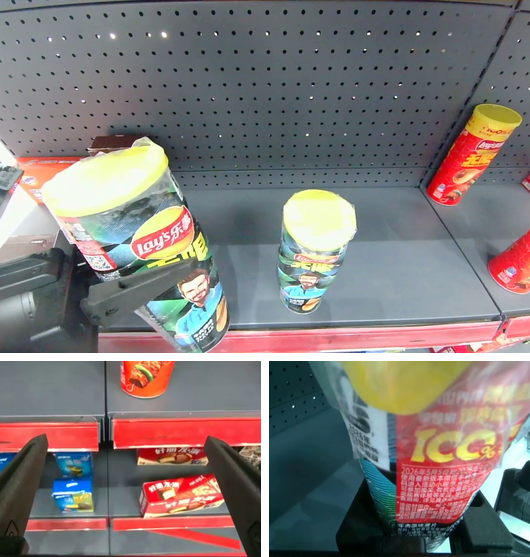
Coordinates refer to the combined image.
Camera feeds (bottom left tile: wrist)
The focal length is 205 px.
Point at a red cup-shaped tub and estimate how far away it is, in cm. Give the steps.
Position in the image: (148, 363)
Edge pixels: (122, 366), (172, 366)
Size in pixels = 172 - 122 = 50 px
True size ≈ 7.1 cm
Depth = focal length * true size / size in pixels = 205 * 7.1 / 50 = 29.1 cm
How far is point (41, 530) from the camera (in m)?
0.60
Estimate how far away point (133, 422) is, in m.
0.29
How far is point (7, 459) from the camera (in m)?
0.57
